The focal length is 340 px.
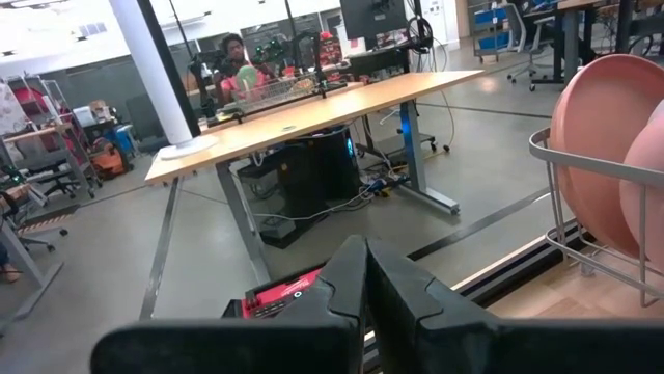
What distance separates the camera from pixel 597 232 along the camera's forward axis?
27.5 cm

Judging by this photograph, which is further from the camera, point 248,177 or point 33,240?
point 33,240

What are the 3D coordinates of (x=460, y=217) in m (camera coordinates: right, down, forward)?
(0.764, 0.168, 2.052)

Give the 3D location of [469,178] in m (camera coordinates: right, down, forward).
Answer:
(0.990, -0.088, 2.471)

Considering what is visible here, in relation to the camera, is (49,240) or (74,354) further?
(49,240)

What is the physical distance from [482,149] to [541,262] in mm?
2821

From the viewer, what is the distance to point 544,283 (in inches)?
13.00

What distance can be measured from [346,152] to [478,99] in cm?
260.4

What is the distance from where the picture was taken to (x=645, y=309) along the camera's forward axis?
0.897 ft

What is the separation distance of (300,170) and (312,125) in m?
0.65

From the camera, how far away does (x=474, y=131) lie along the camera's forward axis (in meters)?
3.32

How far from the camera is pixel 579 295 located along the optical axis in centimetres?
30.7

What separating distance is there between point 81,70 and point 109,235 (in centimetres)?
261.6

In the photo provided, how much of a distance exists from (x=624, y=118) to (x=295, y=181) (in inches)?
76.94

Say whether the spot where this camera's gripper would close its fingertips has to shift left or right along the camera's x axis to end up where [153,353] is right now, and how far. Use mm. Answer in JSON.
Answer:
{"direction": "left", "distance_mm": 29}

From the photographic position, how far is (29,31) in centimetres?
401.5

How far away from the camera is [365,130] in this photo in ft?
10.12

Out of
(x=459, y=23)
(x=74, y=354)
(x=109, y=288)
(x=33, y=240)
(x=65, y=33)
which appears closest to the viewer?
(x=74, y=354)

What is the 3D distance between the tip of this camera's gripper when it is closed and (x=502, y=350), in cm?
7.4

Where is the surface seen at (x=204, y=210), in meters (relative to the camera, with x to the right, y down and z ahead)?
(-1.174, 0.182, 3.026)

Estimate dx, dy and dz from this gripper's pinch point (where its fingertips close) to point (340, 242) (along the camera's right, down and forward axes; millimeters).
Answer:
(25, 307, 1986)

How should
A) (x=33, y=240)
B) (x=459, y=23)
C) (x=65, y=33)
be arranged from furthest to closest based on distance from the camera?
(x=459, y=23) > (x=65, y=33) > (x=33, y=240)

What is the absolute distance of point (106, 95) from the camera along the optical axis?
440.5cm

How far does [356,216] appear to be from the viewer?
92.71 inches

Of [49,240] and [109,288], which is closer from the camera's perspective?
[109,288]

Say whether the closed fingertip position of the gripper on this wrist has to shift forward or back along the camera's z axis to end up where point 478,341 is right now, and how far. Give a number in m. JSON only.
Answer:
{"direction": "back", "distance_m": 0.069}

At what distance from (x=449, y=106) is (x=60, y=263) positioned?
13.914 feet
